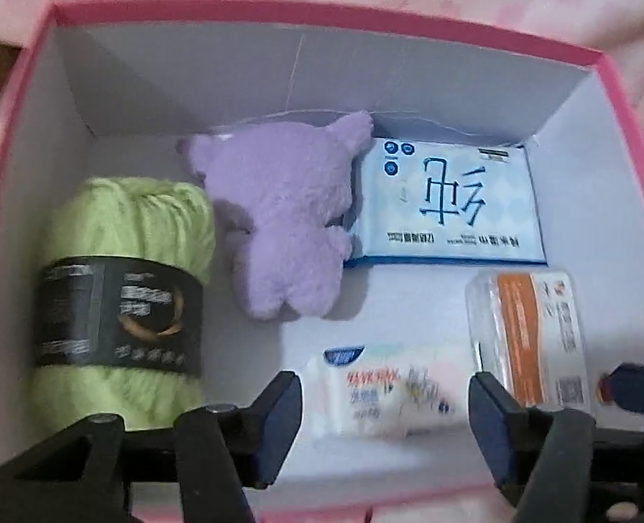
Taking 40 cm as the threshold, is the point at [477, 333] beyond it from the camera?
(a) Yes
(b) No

(b) No

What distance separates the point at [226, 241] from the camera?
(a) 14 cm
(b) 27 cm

(b) 27 cm

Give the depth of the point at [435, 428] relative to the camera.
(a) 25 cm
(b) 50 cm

(a) 25 cm

